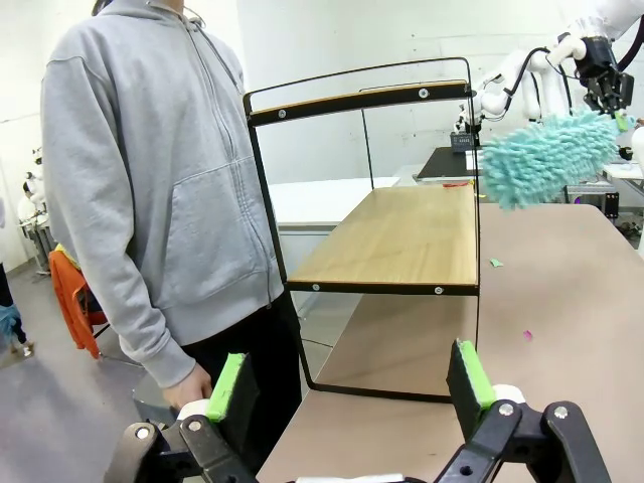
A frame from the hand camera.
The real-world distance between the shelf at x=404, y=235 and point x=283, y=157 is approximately 74.6 in.
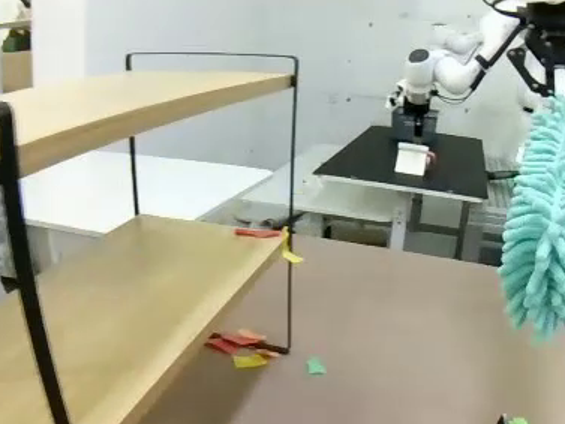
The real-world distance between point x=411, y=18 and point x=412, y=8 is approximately 2.8 in.
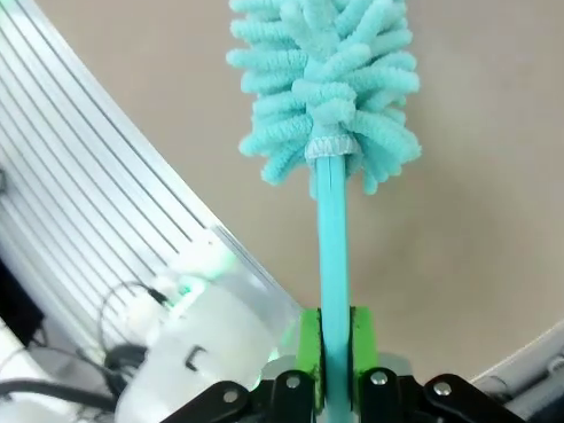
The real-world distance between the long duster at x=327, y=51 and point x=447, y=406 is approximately 4.2 in.
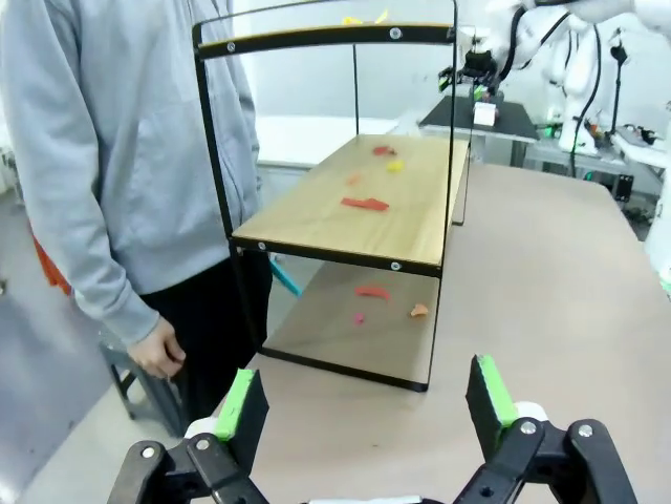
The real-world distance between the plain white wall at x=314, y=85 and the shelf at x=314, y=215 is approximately 100.3 in.
